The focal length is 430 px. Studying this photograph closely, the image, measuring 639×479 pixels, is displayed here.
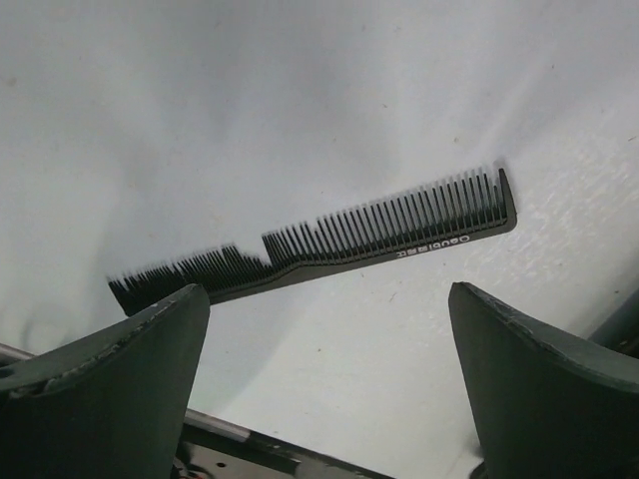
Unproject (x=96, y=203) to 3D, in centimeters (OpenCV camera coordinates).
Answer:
(-9.3, -1.5, 18.1)

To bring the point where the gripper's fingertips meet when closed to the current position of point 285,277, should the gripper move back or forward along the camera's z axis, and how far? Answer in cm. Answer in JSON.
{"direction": "forward", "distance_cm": 4.9}

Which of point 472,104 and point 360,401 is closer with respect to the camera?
point 472,104

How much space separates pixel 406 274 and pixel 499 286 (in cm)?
4.4

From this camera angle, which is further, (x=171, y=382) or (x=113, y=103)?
(x=113, y=103)

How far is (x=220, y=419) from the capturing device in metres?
0.267

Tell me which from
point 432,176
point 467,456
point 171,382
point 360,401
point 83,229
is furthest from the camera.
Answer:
point 467,456

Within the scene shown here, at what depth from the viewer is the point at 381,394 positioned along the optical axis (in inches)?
9.62

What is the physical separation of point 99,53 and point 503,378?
0.160m

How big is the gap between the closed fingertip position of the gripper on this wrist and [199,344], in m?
0.045

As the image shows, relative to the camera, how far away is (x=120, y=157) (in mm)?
169

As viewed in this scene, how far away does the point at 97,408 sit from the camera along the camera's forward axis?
0.082 meters

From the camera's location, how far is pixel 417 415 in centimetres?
25.4

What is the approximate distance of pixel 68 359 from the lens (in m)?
0.084

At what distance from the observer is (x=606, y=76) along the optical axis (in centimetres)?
14.1

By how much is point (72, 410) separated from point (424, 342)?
176 millimetres

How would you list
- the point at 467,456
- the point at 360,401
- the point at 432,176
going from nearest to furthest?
the point at 432,176 < the point at 360,401 < the point at 467,456

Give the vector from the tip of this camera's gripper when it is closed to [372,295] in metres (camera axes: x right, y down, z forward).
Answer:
(0.023, 0.007, 0.053)

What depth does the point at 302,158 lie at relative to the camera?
0.165 metres

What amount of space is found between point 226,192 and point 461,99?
96mm

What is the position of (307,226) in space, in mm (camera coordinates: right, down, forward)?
(-5, -6, 182)

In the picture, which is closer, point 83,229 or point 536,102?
point 536,102

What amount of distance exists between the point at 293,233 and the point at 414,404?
13.6cm

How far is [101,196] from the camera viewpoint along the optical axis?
179 mm

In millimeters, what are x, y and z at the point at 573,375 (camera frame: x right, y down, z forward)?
(44, 23, 72)

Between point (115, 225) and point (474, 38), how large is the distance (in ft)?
0.520

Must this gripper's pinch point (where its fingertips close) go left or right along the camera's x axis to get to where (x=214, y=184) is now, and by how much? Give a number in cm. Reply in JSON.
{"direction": "left", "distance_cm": 4.5}
